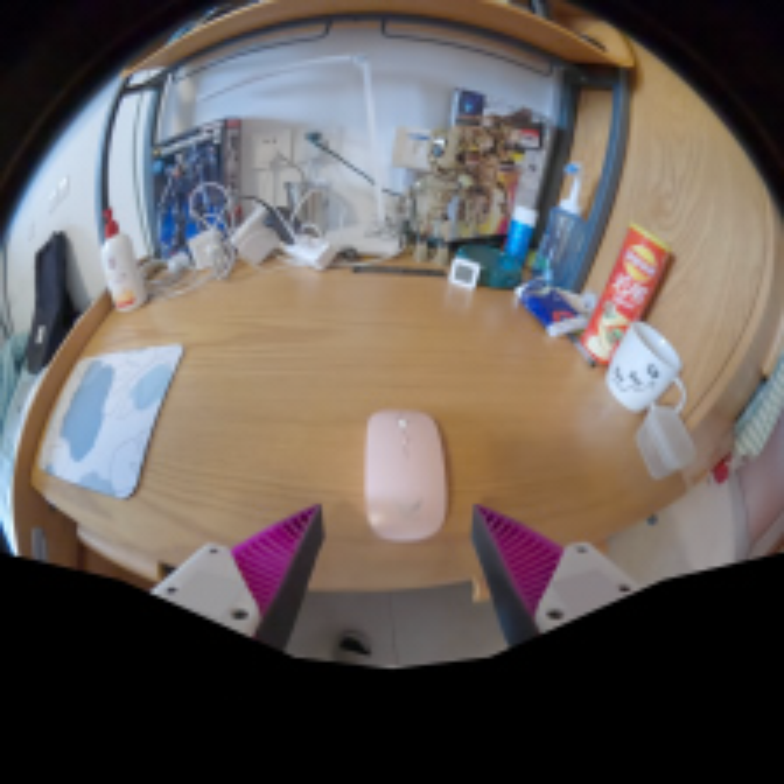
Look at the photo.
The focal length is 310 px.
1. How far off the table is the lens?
It's 0.225 m up.
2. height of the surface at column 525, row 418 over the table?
Its height is 0.000 m.
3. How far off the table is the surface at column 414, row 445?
Its height is 0.019 m.
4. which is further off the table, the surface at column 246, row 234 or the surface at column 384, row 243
It's the surface at column 246, row 234.
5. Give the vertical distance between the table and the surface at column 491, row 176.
Its height is 0.179 m.
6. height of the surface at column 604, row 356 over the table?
Its height is 0.017 m.
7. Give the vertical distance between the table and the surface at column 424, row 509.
Its height is 0.017 m.
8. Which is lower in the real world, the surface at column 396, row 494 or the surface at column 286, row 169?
It's the surface at column 396, row 494.
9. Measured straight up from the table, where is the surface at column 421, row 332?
It's 0.000 m up.
